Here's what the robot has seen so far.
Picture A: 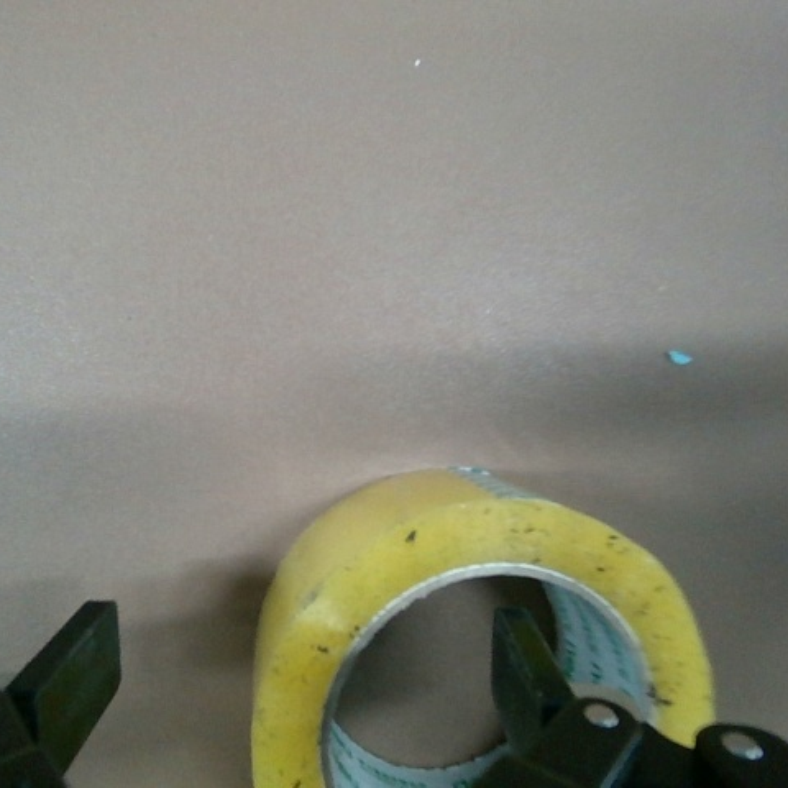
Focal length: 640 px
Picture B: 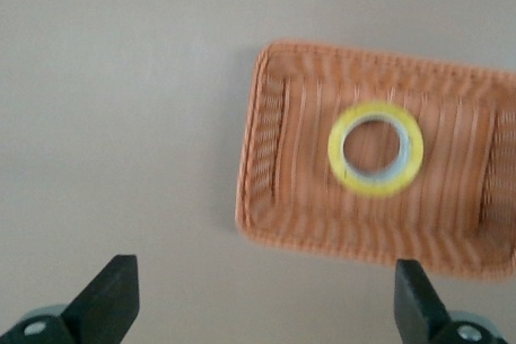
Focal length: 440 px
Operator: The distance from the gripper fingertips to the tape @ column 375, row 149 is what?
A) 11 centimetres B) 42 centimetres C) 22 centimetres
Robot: B)
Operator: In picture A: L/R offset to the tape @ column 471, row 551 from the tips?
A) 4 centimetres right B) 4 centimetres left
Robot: A)
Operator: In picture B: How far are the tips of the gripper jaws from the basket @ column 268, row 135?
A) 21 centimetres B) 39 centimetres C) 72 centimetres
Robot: B)
